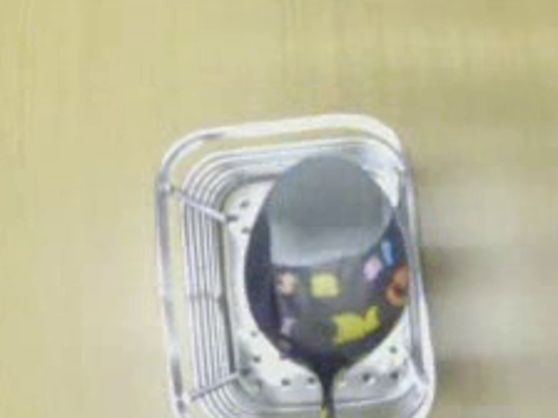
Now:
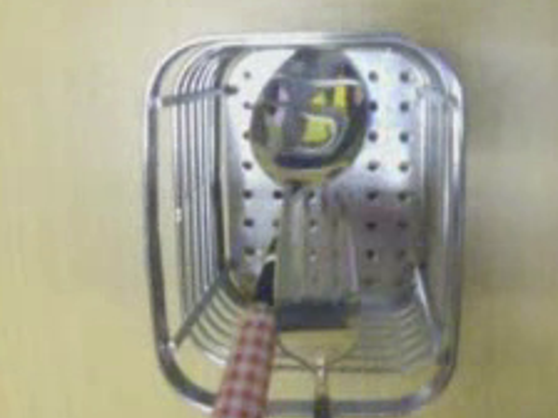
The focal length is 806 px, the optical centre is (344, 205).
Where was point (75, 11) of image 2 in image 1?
[97, 167]
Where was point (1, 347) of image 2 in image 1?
out of view
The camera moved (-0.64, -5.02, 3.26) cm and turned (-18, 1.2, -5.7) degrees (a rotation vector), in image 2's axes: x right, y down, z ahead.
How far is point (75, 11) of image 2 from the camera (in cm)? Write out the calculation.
In image 1: (97, 167)
Lens distortion: too large to triangulate
Depth ≈ 28.2 cm
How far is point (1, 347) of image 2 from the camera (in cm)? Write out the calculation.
In image 1: out of view, so can't triangulate
Depth ≈ 31.1 cm
